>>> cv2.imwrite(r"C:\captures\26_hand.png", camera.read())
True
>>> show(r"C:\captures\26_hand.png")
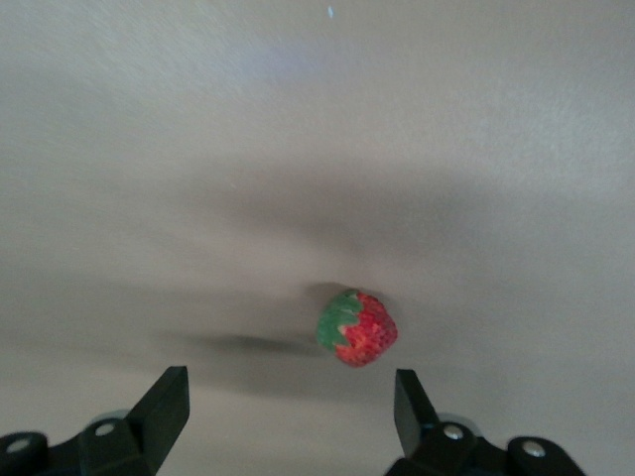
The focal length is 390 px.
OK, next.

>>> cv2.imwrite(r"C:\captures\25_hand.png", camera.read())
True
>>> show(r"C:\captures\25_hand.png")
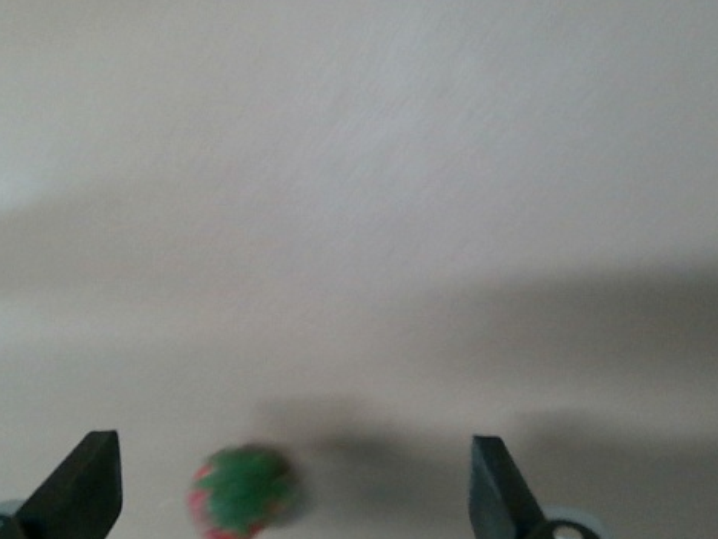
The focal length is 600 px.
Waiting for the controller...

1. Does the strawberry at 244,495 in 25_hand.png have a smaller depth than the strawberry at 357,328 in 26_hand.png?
no
